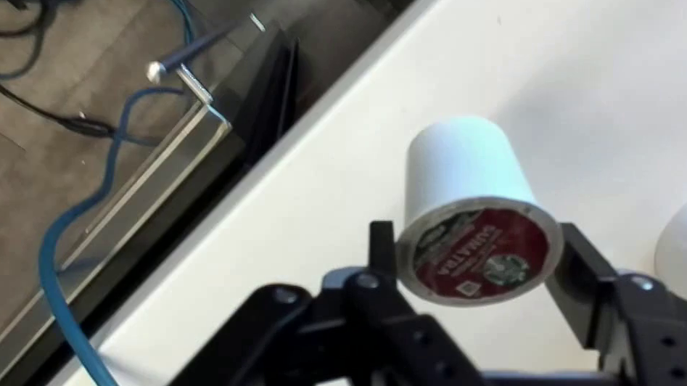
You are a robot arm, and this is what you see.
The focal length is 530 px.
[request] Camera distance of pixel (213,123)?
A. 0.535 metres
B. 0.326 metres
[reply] B
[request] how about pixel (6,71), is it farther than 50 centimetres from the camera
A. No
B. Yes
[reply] B
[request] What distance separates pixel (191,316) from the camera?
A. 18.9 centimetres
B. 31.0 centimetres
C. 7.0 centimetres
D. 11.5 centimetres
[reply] B
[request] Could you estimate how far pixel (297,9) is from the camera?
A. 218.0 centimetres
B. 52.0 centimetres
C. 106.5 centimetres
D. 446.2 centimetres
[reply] C
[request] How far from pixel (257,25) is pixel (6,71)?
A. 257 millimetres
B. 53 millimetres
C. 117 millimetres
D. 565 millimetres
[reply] D
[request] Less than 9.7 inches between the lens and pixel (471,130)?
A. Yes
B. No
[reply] A
